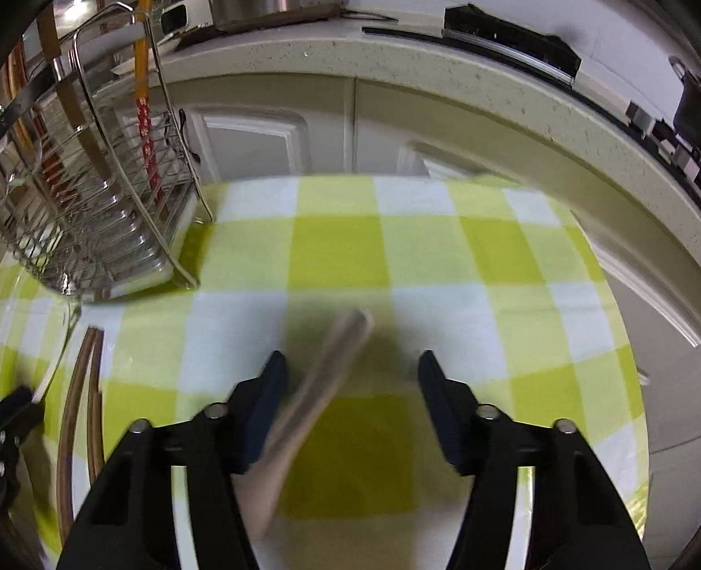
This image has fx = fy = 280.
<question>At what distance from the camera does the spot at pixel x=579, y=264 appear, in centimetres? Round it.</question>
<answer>17 centimetres</answer>
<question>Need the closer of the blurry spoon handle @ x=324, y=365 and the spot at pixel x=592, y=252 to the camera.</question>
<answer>the blurry spoon handle @ x=324, y=365</answer>
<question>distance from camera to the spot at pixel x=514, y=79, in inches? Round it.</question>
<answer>6 inches</answer>
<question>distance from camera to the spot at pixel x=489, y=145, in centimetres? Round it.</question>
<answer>21 centimetres</answer>
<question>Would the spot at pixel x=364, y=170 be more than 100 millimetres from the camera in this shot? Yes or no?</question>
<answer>yes</answer>
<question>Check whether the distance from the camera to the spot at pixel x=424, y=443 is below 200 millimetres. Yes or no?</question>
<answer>yes</answer>
